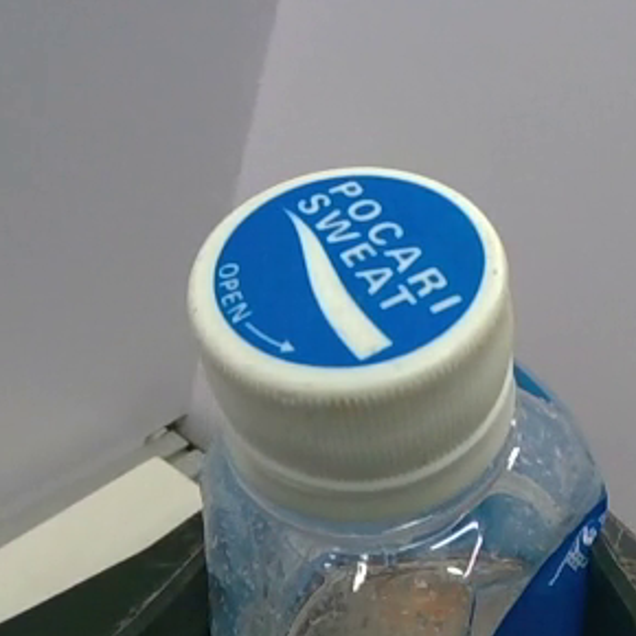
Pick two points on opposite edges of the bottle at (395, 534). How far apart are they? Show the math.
Real size ≈ 5.3 cm
Endpoints: (208, 547), (601, 520)
Size in the image = √((601 − 208)² + (547 − 520)²) = 394 px
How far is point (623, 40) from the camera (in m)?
0.47
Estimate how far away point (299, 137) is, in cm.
59.5
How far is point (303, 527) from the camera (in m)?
0.10
